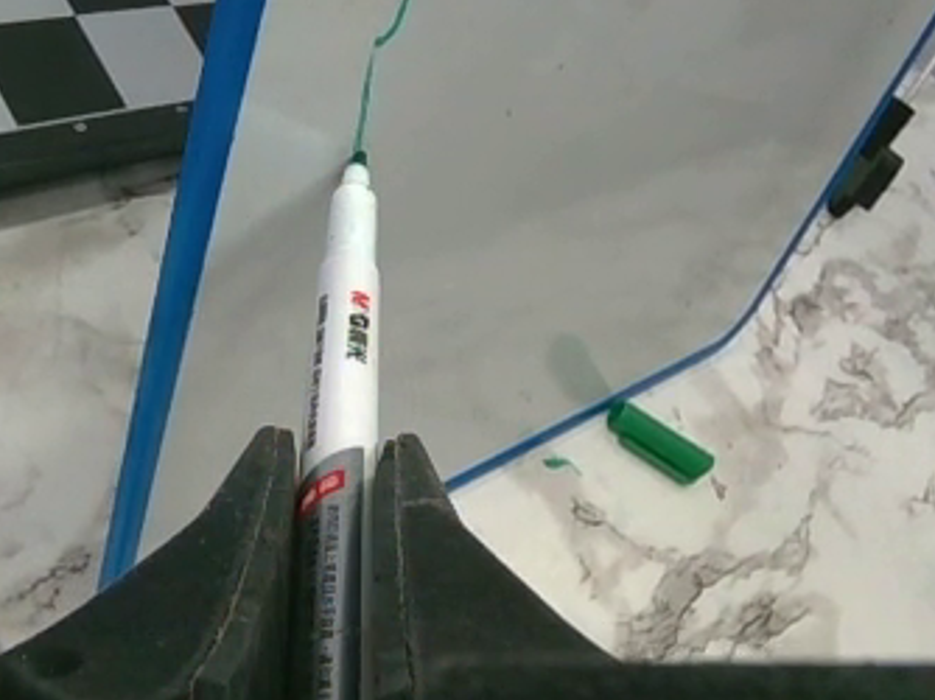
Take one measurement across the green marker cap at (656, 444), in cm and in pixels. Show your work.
Physical size ~ 4.1 cm
Edge pixels: (608, 414), (704, 473)
Size in pixels = sqrt((704 - 608)**2 + (473 - 414)**2) = 113 px
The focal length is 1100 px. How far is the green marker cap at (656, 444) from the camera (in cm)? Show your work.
Distance = focal length * physical size / size in pixels = 1100 * 4.1 / 113 = 39.9 cm
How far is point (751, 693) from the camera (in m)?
0.034
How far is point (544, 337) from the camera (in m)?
0.312
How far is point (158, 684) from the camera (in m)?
0.069
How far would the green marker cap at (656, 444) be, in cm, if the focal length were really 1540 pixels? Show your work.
Distance = focal length * physical size / size in pixels = 1540 * 4.1 / 113 = 55.9 cm
